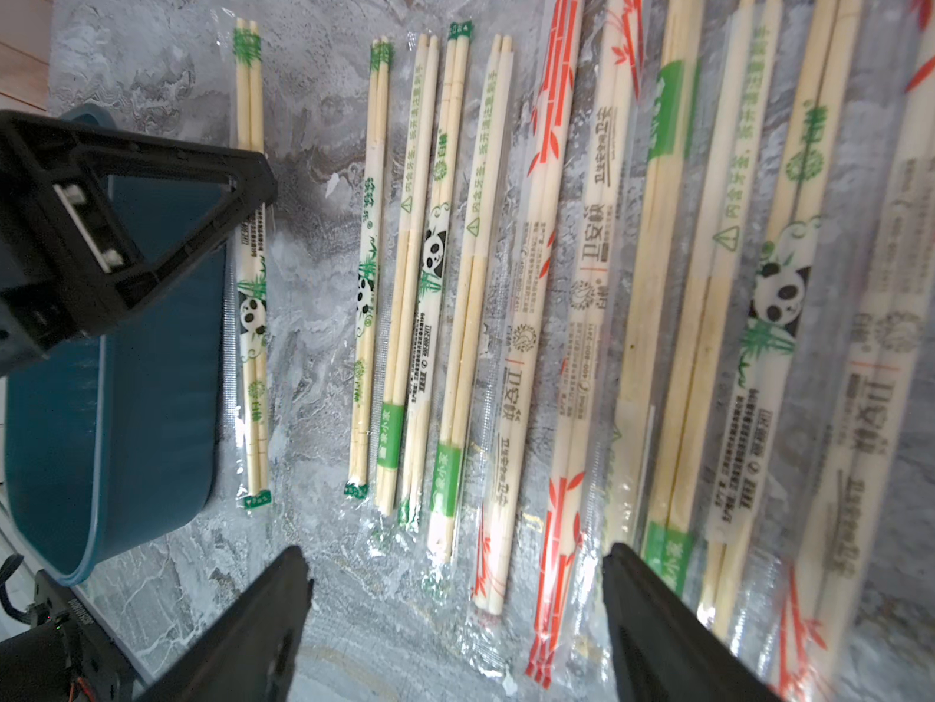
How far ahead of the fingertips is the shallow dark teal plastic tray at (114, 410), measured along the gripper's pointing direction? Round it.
4 inches from the fingertips.
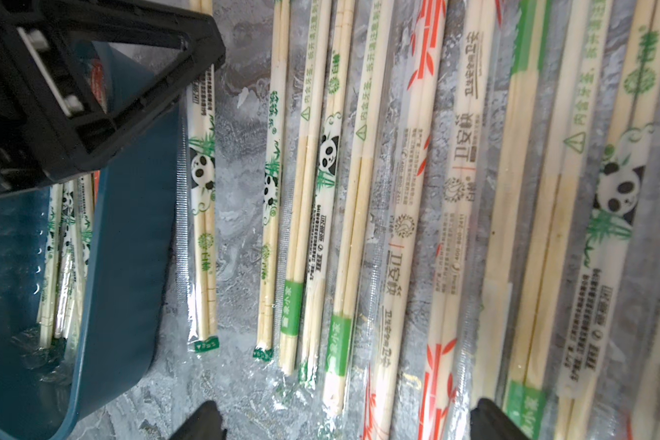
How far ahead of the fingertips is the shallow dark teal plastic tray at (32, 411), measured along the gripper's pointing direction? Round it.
4 inches from the fingertips.
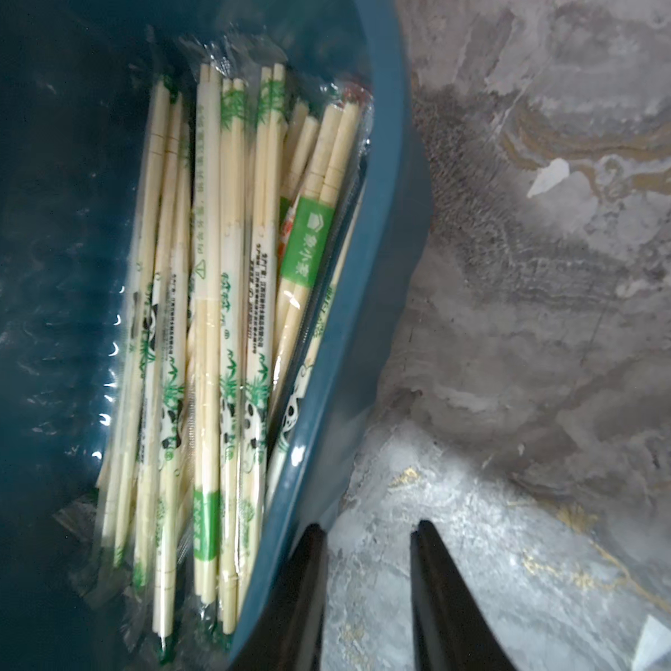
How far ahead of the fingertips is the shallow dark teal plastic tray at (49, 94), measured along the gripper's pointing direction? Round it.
3 inches from the fingertips.
